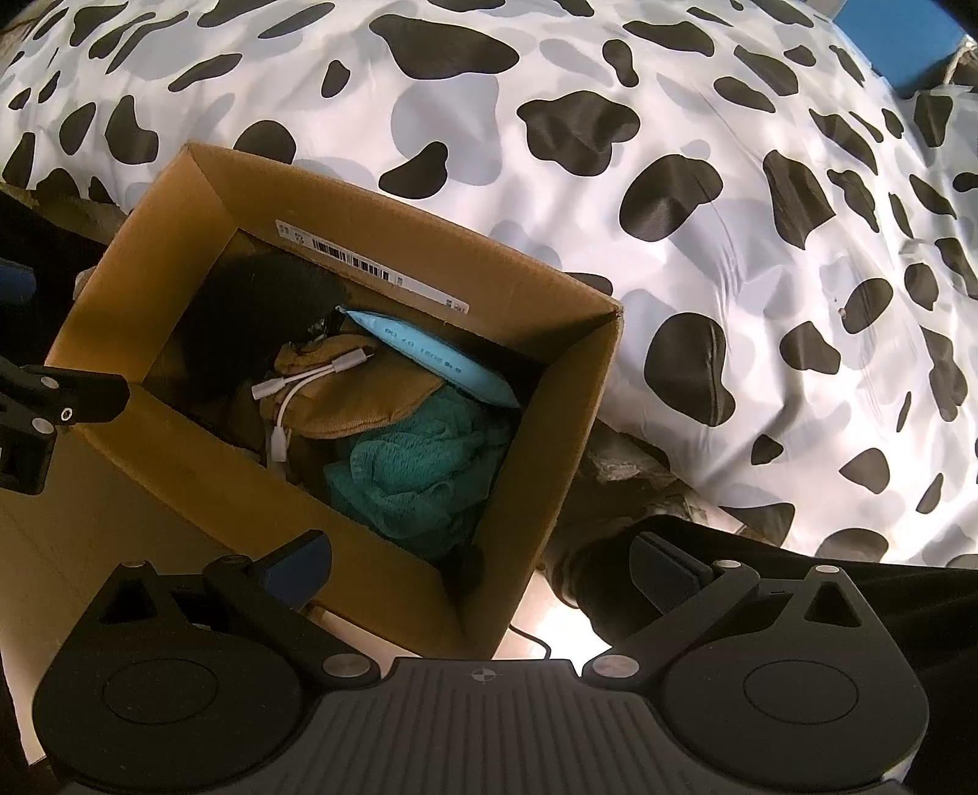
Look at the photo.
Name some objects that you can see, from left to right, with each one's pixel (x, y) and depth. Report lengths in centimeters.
- black fabric item: [233, 331]; 26.4 cm
- brown fabric pouch: [384, 389]; 25.0 cm
- teal mesh cloth: [421, 480]; 23.5 cm
- light blue packet: [428, 351]; 25.6 cm
- cardboard box: [461, 284]; 21.9 cm

